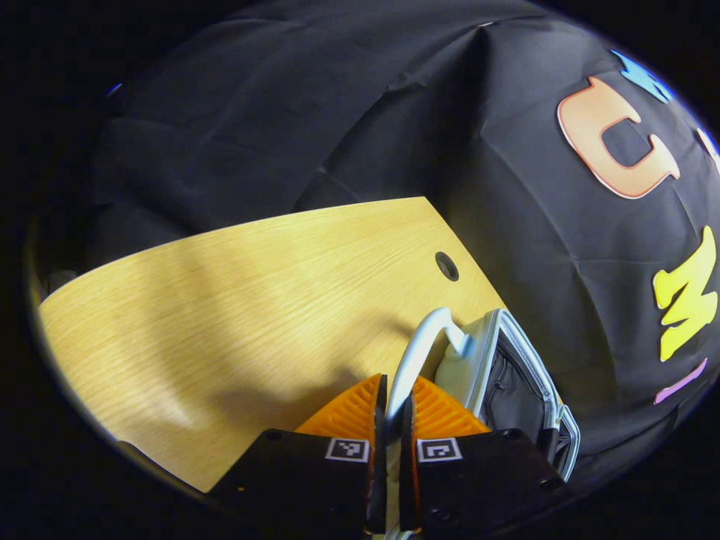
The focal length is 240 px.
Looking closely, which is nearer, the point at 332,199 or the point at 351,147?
the point at 351,147

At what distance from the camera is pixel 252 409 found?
0.10 meters

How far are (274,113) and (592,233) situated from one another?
2.040 feet

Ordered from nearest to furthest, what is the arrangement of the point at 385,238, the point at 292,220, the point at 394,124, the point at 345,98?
the point at 292,220 < the point at 385,238 < the point at 345,98 < the point at 394,124

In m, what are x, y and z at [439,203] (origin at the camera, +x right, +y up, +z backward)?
(0.153, 0.150, -0.431)

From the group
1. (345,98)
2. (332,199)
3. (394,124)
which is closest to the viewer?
(345,98)

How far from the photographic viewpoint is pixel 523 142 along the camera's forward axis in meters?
0.29

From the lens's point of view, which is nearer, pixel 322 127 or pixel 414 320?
pixel 414 320

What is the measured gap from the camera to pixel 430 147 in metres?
0.39

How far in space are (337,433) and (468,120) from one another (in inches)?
19.71

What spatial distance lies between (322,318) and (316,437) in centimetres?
9.9

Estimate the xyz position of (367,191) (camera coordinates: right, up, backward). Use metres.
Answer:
(0.011, 0.195, -0.498)

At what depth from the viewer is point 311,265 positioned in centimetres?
17.7

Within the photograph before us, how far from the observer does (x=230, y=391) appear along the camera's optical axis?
0.315 feet

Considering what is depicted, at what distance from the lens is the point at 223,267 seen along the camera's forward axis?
13.2cm

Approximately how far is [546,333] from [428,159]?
0.49m

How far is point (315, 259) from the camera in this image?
181 millimetres

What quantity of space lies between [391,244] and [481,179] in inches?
10.28

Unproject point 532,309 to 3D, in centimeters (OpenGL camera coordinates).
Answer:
(34.7, -9.2, -38.4)

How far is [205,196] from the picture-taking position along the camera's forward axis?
416mm

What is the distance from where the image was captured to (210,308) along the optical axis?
115 mm

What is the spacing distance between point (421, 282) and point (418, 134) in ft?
1.11

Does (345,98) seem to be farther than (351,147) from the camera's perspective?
No
